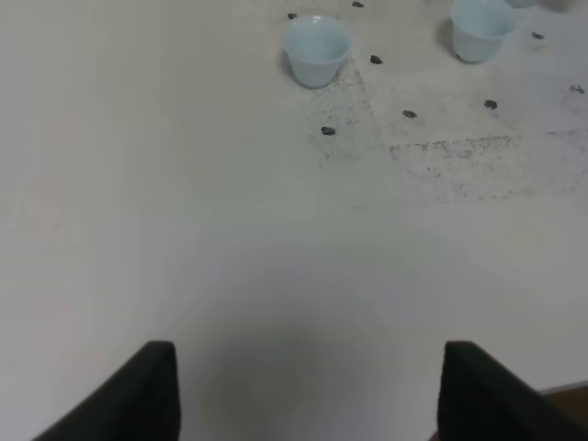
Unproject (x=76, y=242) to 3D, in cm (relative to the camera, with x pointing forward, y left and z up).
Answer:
(37.7, 14.9, -1.2)

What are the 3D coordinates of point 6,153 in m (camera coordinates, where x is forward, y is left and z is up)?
(0.414, 0.215, 0.052)

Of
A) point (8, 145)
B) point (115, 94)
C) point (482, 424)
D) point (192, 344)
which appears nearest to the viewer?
point (482, 424)

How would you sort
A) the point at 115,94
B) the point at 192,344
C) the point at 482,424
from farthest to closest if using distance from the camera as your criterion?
the point at 115,94
the point at 192,344
the point at 482,424

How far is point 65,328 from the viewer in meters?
0.343

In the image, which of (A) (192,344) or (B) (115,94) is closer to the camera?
(A) (192,344)

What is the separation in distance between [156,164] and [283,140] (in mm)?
98

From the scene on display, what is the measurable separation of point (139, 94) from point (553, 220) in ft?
1.089

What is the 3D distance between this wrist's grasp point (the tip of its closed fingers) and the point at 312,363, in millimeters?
223

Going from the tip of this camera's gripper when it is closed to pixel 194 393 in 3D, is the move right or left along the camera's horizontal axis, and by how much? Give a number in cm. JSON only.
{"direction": "left", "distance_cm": 6.5}

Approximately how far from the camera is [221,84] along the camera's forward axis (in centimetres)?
46.4

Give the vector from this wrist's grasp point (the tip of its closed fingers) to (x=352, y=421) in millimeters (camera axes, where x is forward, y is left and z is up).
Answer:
(200, -27, -84)

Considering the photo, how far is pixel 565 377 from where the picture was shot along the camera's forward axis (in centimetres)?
34.4

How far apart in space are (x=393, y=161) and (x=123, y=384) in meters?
0.351

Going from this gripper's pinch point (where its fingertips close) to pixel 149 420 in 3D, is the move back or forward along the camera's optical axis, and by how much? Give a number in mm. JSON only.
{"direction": "back", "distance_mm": 23}

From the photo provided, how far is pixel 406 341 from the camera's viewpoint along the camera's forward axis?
35.1 cm

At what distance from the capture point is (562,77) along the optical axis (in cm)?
48.4

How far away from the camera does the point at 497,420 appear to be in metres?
0.093

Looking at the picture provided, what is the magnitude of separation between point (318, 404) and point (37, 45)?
1.245 ft

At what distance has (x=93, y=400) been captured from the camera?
0.306ft

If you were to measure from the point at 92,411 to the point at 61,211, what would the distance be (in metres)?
0.329

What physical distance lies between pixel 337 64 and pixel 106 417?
38.4 cm

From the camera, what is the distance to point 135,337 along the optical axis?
343mm

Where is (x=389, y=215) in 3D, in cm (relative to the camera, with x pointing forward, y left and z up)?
(39.9, -6.5, 0.6)

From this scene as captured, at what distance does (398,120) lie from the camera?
0.448 metres

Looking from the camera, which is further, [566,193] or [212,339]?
[566,193]

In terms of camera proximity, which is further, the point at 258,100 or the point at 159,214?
the point at 258,100
